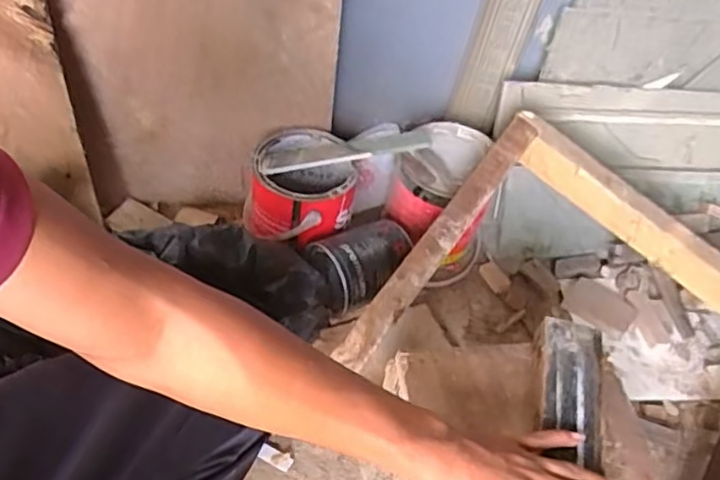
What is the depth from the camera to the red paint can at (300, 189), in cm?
91.8
